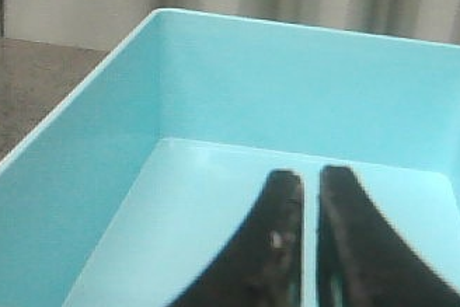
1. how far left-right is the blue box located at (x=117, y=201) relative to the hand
11.5 centimetres left.
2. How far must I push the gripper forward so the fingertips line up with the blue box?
Approx. 27.5 centimetres.
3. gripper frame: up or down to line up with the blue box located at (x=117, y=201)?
Down.
